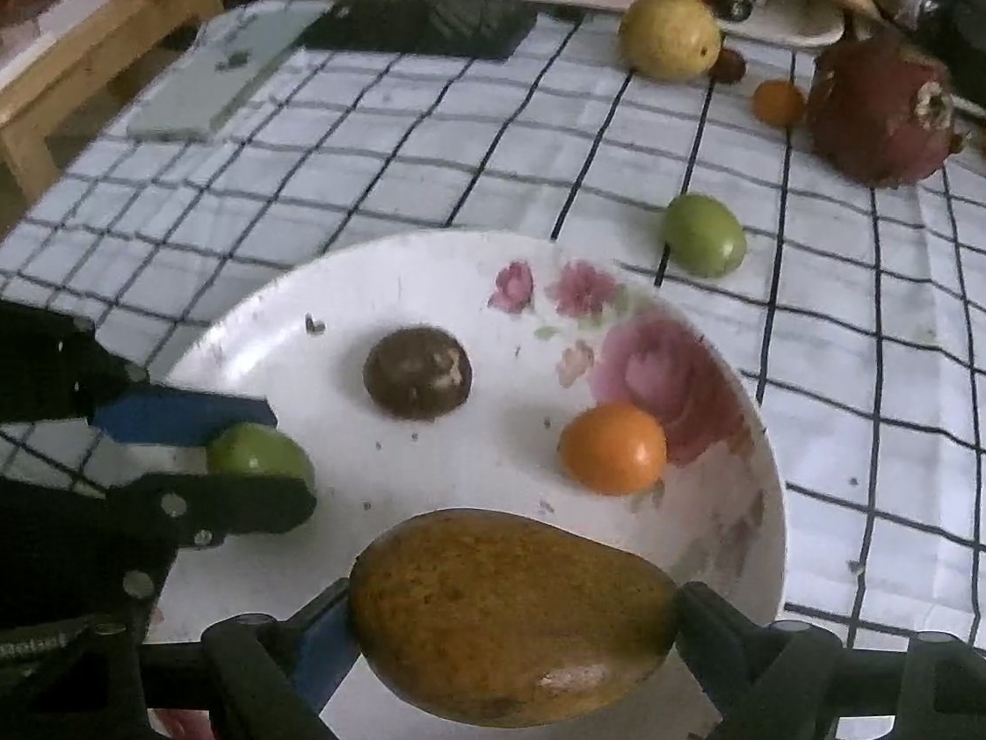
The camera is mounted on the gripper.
The width of the tiny orange fruit @ (611, 446) is 31 millimetres.
Comparing the yellow pear-like fruit @ (670, 38) with the tiny orange fruit @ (611, 446), the nearer to the camera is the tiny orange fruit.
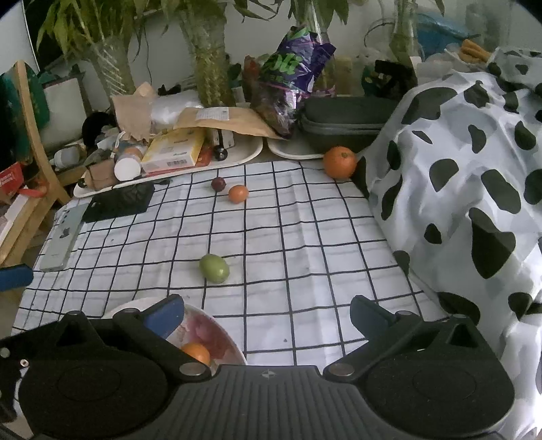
The width of the green fruit @ (213, 266) is 36 millimetres.
Comparing the green fruit @ (213, 266) with the small orange fruit @ (339, 161), the nearer to the camera is the green fruit.
